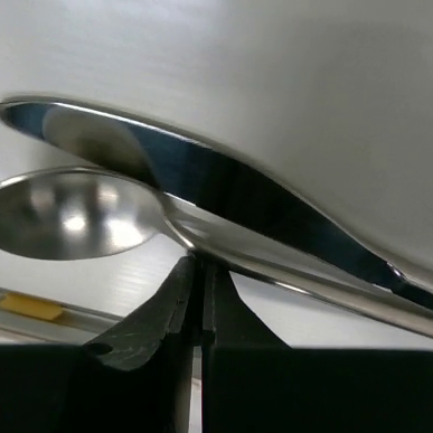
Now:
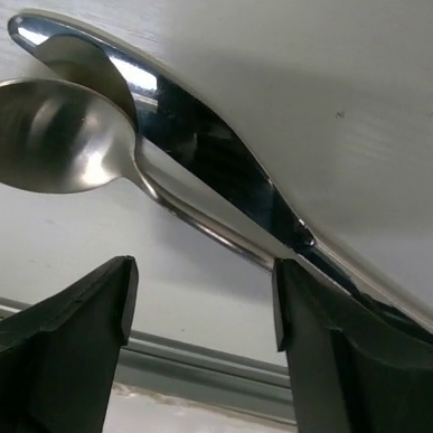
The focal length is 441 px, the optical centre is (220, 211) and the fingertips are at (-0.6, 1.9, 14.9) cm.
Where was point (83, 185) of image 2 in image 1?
[119, 248]
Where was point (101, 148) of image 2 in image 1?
[127, 215]
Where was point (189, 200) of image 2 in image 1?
[238, 247]
